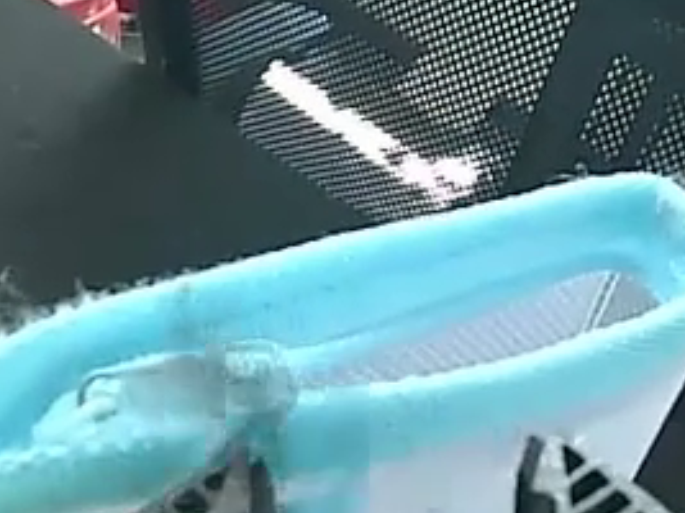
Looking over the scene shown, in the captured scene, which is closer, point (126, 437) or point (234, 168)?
point (126, 437)

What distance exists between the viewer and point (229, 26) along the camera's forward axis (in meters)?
0.60

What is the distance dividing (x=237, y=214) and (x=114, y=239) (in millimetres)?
59

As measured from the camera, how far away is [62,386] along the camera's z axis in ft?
0.48

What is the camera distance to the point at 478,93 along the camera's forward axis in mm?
531

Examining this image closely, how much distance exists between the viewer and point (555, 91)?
50.3cm

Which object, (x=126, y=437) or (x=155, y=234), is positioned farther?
(x=155, y=234)

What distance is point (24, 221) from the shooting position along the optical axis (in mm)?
454

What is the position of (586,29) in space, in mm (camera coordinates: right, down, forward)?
(100, -93, 475)

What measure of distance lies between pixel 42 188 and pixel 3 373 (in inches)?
13.37

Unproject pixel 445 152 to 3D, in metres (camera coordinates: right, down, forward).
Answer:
(0.050, -0.050, 0.559)

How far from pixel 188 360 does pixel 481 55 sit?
1.314 ft

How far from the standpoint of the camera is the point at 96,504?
0.14 metres

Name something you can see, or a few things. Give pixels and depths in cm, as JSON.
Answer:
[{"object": "small pale zip slider", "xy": [237, 378], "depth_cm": 13.6}]

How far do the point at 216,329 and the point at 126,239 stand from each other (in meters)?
0.32

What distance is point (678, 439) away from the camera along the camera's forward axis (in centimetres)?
44.9

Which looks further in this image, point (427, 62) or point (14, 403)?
point (427, 62)

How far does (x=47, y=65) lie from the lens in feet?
1.79
